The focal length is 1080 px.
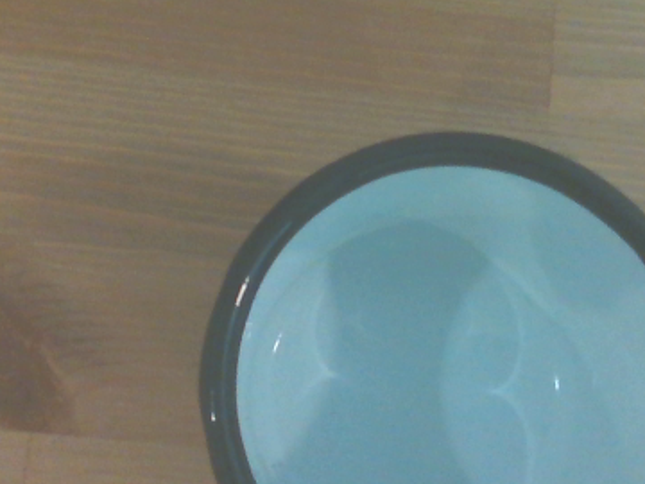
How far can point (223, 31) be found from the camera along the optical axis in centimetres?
27.8

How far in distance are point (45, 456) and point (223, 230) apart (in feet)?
0.22

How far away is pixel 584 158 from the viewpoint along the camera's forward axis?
276 mm

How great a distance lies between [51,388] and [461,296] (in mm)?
101

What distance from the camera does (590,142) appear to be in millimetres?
276

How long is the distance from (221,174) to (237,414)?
0.323 ft

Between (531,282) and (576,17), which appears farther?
(576,17)

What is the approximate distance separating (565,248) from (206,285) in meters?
0.09

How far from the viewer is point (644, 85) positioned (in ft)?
0.92

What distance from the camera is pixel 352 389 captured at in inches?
10.30

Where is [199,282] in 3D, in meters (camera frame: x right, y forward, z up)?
(-0.030, 0.268, -0.010)

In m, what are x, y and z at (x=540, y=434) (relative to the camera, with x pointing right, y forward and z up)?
(0.052, 0.259, -0.046)

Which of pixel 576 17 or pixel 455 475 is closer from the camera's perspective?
pixel 455 475

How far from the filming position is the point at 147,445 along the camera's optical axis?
10.30 inches

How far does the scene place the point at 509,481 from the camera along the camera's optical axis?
0.26 m

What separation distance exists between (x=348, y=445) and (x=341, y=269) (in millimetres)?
42

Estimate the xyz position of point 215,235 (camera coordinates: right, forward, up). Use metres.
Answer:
(-0.026, 0.270, 0.002)

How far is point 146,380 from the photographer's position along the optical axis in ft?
0.87

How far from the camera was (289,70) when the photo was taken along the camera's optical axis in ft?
0.91

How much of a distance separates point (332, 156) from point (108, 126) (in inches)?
2.24
